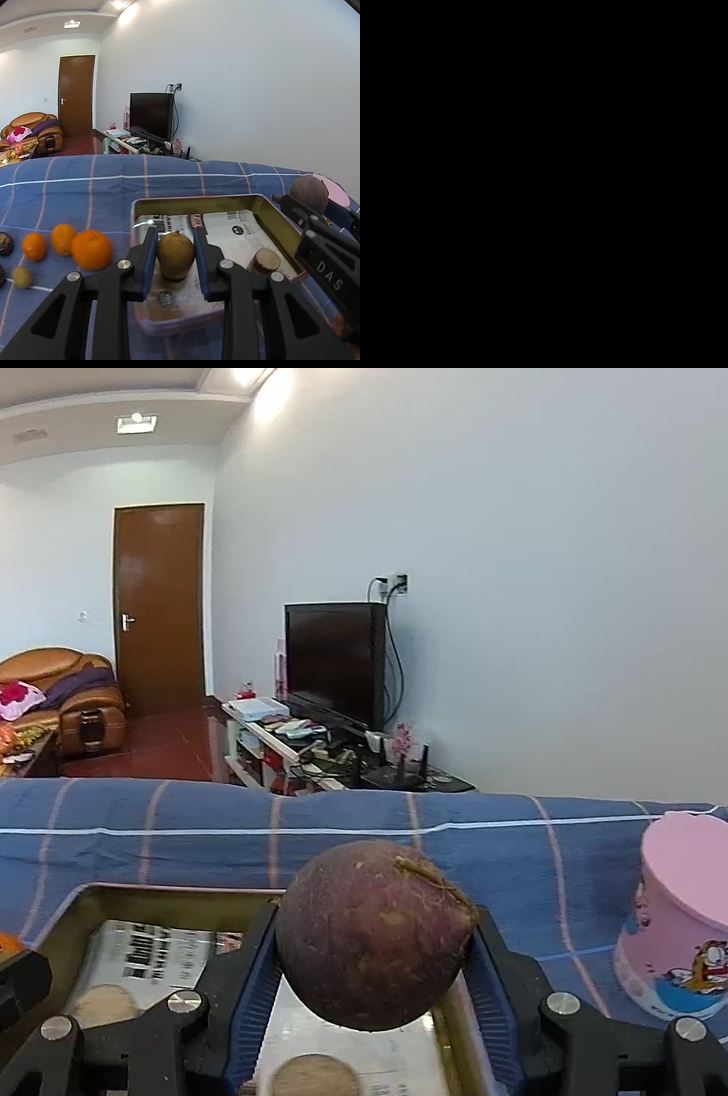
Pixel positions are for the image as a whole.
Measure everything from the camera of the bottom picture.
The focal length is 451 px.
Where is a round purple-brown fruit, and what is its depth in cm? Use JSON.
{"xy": [376, 935], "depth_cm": 9.0}
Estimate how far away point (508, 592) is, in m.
1.106
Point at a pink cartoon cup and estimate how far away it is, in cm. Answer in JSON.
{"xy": [705, 925], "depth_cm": 15.5}
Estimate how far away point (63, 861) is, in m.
0.263
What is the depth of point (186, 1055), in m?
0.064
